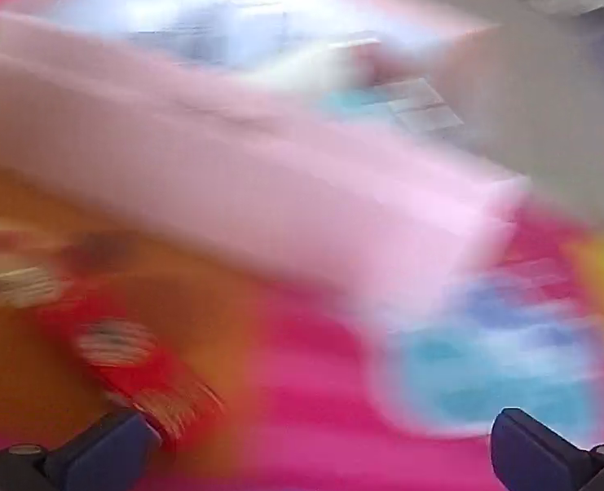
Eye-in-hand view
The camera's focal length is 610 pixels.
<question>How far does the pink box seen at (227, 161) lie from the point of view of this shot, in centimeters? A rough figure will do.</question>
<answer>20 cm.</answer>
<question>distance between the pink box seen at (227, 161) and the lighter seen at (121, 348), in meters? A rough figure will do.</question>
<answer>0.07 m.</answer>
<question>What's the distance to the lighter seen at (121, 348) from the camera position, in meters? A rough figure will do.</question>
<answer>0.17 m.</answer>
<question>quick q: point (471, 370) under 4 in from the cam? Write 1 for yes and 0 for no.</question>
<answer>0</answer>
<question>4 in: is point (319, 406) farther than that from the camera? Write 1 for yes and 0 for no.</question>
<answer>1</answer>
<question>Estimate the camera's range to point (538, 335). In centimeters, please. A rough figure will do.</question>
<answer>25 cm.</answer>
